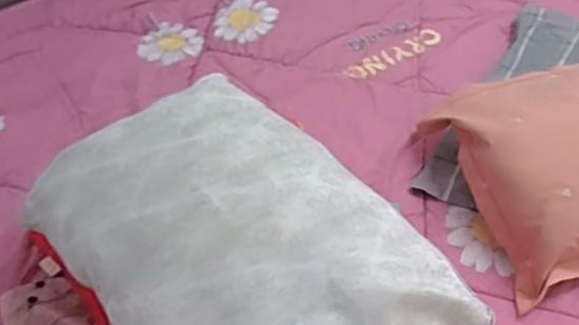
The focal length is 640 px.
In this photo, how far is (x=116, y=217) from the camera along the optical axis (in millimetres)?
781

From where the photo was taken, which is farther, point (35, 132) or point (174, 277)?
point (35, 132)

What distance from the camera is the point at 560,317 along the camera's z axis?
92.6cm

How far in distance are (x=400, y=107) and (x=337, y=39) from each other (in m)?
0.23

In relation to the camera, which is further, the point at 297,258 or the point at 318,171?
the point at 318,171

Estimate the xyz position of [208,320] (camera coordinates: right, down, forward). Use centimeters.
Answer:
(-8.6, 17.1, 69.6)

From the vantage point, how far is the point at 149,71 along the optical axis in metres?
1.30

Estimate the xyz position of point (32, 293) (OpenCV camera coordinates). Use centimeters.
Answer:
(-36.8, 19.5, 99.4)

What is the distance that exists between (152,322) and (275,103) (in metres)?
0.60

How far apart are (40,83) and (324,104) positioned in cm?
52.5

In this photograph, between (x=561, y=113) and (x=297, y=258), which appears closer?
(x=297, y=258)

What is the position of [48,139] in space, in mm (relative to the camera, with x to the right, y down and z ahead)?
(-413, -36, 1214)

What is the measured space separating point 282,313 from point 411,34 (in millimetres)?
867

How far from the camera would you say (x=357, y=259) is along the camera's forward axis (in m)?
0.72

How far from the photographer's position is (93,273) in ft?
2.58

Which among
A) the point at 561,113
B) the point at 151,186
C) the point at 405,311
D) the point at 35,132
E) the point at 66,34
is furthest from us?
the point at 66,34

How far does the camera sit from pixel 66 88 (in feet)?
4.22

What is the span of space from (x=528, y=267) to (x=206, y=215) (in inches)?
20.71

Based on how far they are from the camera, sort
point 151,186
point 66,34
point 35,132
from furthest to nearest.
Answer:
point 66,34 → point 35,132 → point 151,186

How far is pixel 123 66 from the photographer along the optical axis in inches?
51.79

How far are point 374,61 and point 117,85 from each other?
50.0 centimetres

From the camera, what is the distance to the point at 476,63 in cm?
134.6

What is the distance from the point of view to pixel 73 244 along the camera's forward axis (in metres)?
0.81
